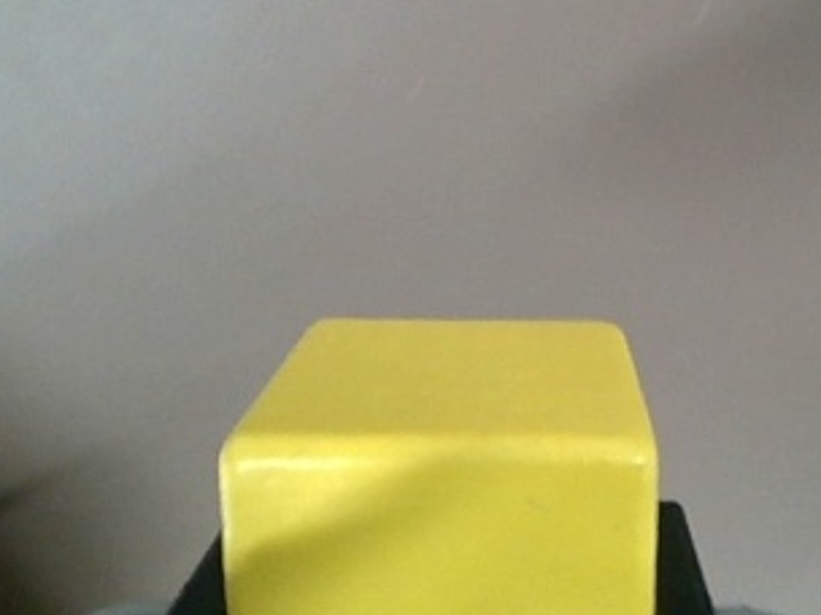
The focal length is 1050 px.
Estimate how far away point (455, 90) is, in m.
0.47
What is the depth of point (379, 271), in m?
0.49
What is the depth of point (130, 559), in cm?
53.0
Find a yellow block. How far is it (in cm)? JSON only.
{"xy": [441, 484], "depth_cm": 11.9}
